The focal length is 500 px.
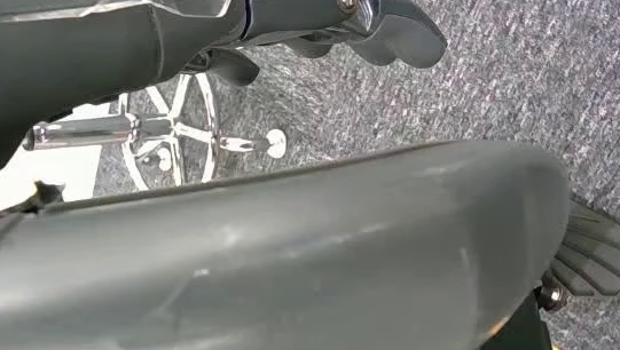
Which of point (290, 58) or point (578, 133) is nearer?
point (578, 133)

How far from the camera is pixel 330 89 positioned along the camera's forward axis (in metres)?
0.70

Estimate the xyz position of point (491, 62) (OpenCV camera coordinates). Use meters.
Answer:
(0.203, -0.126, 0.556)

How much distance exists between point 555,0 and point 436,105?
16.8 centimetres

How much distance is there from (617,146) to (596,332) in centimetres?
19.5

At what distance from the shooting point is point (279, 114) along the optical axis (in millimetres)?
767

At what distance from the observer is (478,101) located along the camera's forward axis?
569 mm

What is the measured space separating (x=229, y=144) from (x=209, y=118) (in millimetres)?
65

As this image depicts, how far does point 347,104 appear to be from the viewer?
2.251 feet

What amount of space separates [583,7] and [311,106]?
0.36 m

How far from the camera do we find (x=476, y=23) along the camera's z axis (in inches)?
22.10

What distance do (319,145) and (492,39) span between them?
27.8cm

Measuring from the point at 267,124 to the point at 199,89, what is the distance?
0.15 m

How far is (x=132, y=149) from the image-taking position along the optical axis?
0.86 metres

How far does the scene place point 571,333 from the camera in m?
0.53

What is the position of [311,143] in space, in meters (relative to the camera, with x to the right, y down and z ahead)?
(0.002, -0.046, 0.734)

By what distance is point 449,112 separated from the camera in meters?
0.59

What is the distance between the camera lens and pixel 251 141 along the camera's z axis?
0.79m

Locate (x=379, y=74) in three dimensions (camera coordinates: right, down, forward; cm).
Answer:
(9.1, -13.1, 65.0)
